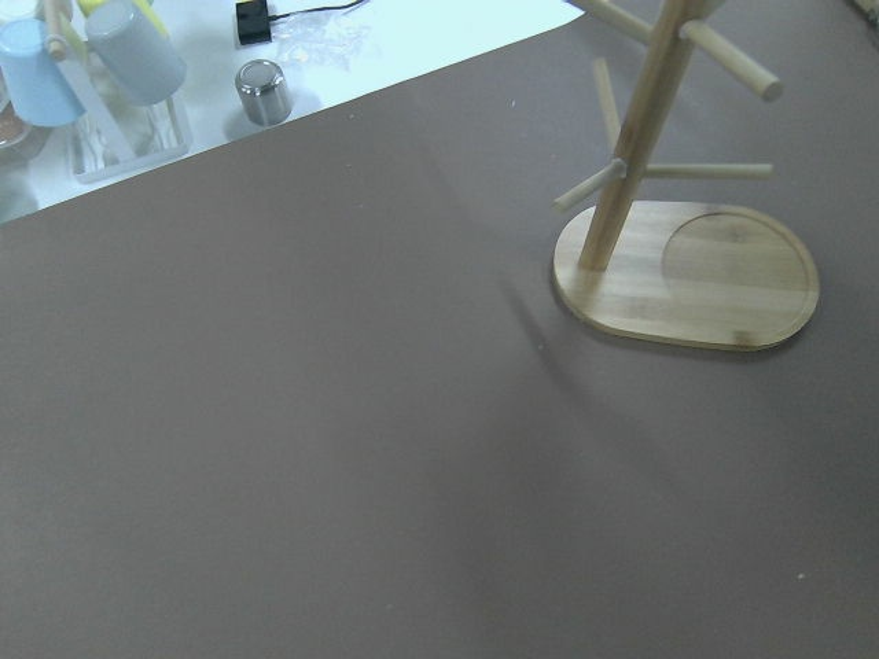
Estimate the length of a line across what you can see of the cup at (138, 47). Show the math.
True size: about 6.3 cm
Opposite edges: (109, 69), (159, 33)
Size in pixels = sqrt((159 - 109)^2 + (69 - 33)^2) = 62 px
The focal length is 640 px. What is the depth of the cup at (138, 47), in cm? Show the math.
Depth = focal length * true size / size in pixels = 640 * 6.3 / 62 = 65.0 cm
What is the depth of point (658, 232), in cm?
55.7
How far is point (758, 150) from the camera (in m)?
0.604
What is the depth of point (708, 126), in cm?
61.9
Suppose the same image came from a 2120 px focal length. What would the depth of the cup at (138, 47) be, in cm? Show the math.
Depth = focal length * true size / size in pixels = 2120 * 6.3 / 62 = 215.4 cm
